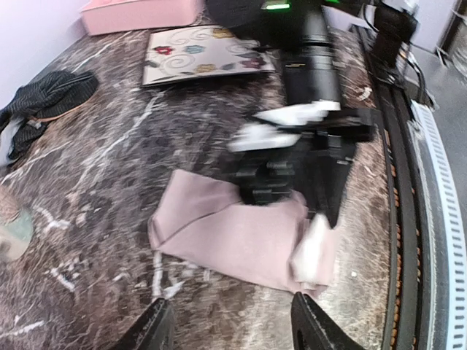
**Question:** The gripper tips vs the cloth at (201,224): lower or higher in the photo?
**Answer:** In the photo, the gripper tips appear lower than the cloth at (201,224).

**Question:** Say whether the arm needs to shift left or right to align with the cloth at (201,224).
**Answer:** Left, no doubt.

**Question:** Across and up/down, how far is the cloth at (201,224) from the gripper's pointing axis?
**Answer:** Shift 3 cm left and 5 cm down.

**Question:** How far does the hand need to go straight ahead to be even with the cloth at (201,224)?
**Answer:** Roughly 14 cm.

